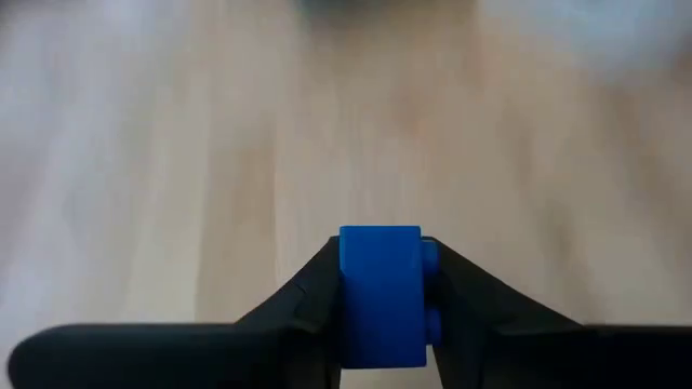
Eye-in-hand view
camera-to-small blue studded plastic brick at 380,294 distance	3.2 inches.
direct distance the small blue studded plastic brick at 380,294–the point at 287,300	0.9 inches.
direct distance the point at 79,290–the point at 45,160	5.0 inches.
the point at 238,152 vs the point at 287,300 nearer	The point at 287,300.
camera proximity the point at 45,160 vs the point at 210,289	The point at 210,289.
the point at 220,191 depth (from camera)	8.8 inches.
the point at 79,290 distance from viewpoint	8.3 inches.
